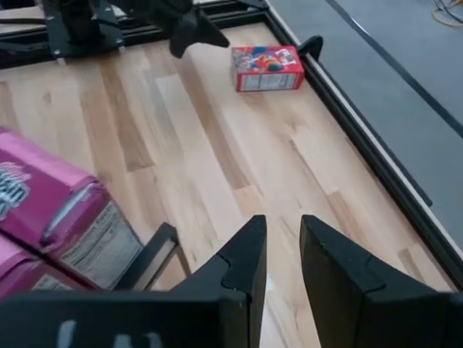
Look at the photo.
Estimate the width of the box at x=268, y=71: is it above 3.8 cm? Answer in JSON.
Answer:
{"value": true}
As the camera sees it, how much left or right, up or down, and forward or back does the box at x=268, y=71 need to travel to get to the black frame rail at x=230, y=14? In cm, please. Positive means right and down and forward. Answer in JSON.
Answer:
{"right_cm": -8.0, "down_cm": -17.2, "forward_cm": 13.3}
